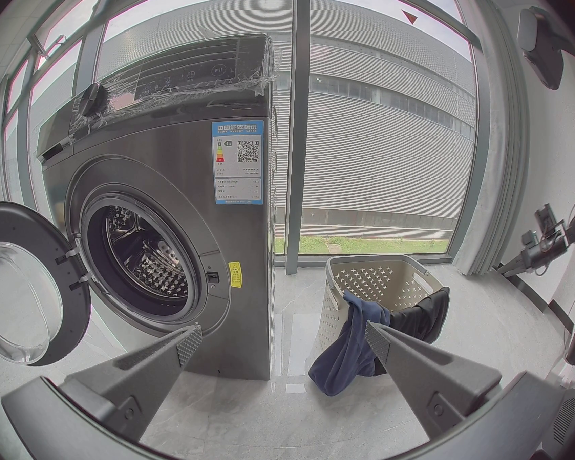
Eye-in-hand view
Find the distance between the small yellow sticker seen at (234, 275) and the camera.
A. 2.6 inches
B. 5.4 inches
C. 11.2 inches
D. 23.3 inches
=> C.
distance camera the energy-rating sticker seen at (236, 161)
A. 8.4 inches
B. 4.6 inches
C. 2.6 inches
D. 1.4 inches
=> A.
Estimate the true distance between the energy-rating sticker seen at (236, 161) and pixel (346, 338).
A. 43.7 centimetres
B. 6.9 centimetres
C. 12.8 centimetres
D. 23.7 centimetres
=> A.
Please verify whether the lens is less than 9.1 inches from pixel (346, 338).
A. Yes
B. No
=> B.
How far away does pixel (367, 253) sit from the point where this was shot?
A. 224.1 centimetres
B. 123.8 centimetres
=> B.
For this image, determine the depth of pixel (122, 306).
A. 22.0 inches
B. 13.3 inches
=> B.
